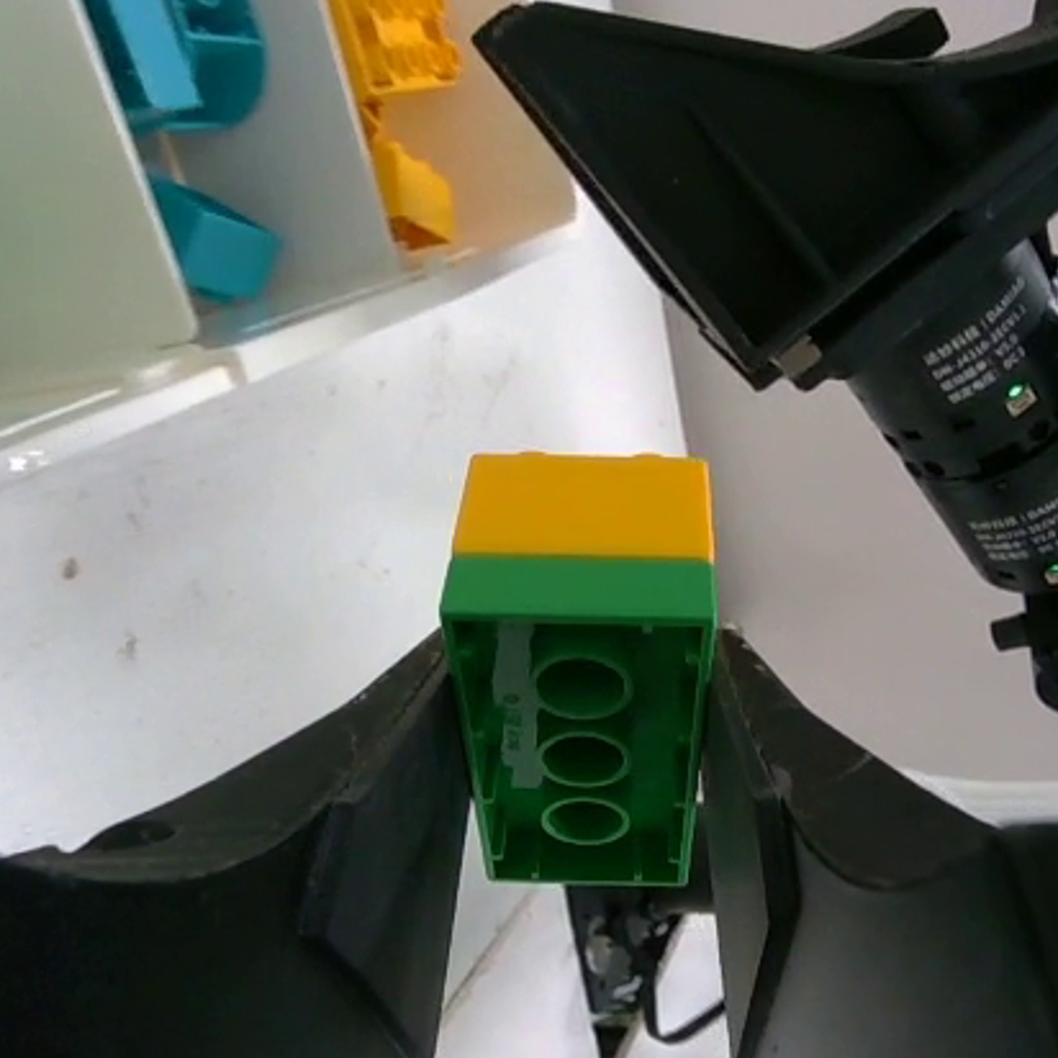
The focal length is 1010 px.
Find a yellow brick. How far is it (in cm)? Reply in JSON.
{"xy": [530, 504], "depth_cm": 13.0}
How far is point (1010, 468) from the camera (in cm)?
25.5
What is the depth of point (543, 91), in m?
0.19
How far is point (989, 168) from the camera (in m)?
0.20
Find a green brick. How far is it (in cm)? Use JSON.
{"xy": [576, 653], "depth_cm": 12.4}
